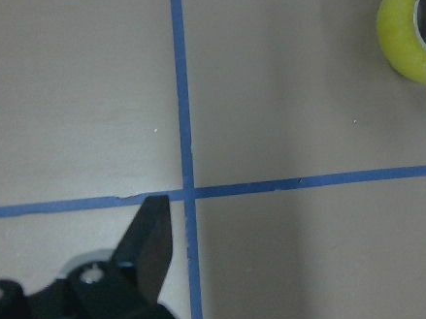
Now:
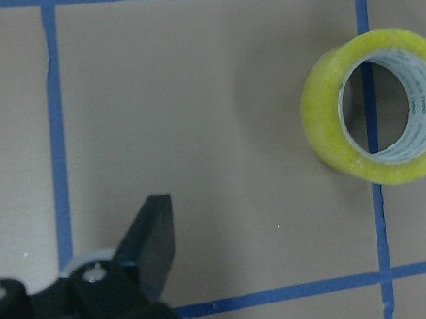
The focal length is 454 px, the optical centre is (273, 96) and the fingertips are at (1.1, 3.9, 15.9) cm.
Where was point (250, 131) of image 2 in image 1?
[334, 41]
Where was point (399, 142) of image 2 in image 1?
out of view
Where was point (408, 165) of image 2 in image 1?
out of view
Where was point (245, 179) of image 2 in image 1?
[328, 82]
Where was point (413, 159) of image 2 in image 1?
out of view
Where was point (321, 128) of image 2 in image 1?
[397, 34]
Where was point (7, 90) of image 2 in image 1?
[139, 0]
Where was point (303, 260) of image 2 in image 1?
[374, 150]
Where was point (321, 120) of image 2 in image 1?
[398, 26]
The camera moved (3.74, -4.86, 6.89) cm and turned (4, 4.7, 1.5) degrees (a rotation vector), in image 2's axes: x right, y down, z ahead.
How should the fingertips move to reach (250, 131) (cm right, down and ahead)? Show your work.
Same point in image 1: (334, 41)
Lens distortion: small
Without the rotation = (334, 41) rotated by (-4, -4.7, -1.5) degrees = (295, 72)
Shift in y = 72 - 131 = -59 px
Pixels from centre = 72 - 96 = -24 px
Depth = (focal length × move down - pixels from centre × move ahead) / shift = (454 × (-4.86) - (-24) × 6.89) / (-59) = (-2206.44 - (-165.36)) / (-59) = -2041.08 / (-59) = 34.6 cm
Right of the camera = (x - centre x) × depth / focal length = (250 - 273) × 34.6 / 454 = -1.8 cm
Down from the camera = (y - centre y) × depth / focal length = (131 - 96) × 34.6 / 454 = 2.7 cm
Offset = (right, down, depth) - fingertips = (-1.8, 2.7, 34.6) - (1.1, 3.9, 15.9) = (-2.9, -1.2, 18.7) cm
Is that point where the fingertips would close? no
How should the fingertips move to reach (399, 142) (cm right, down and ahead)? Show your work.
Same point in image 1: out of view, so can't triangulate
Depth ≈ 36.0 cm
Right of the camera = (x - centre x) × depth / focal length = (399 - 273) × 36.0 / 454 = 10.0 cm
Down from the camera = (y - centre y) × depth / focal length = (142 - 96) × 36.0 / 454 = 3.6 cm
Offset = (right, down, depth) - fingertips = (10.0, 3.6, 36.0) - (1.1, 3.9, 15.9) = (8.9, -0.3, 20.1) cm
Is that point where the fingertips would close? no
